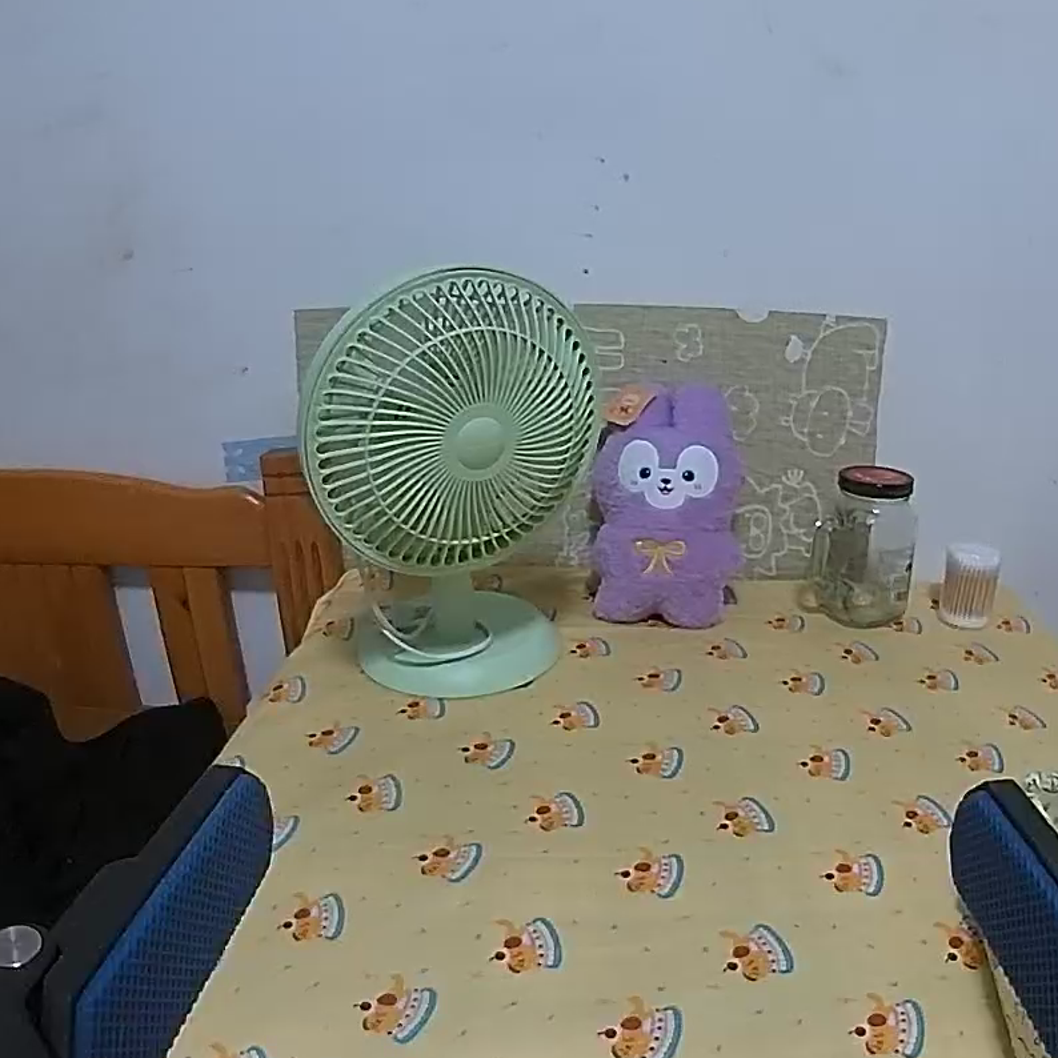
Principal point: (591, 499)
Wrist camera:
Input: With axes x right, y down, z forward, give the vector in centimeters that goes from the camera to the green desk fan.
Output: (-9.9, -9.4, 51.5)
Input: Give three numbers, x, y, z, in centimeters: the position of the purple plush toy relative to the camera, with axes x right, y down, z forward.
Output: (5.4, -5.7, 73.7)
